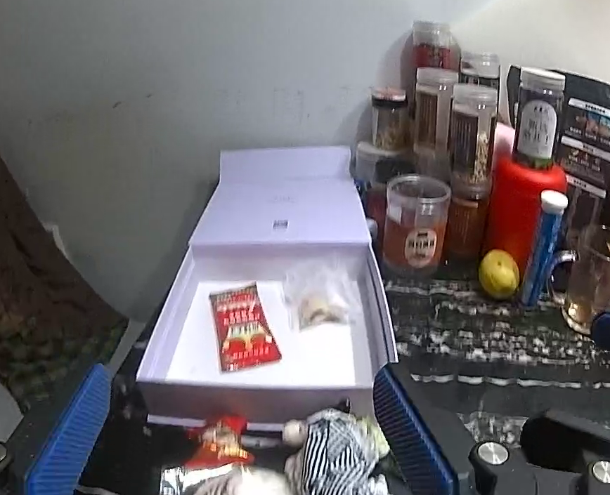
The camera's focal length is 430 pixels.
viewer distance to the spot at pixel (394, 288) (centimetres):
54.1
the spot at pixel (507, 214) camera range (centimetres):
51.2
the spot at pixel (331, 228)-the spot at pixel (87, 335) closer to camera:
spot at pixel (331, 228)
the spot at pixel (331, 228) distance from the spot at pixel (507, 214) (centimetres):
23.3
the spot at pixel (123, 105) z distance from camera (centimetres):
72.5
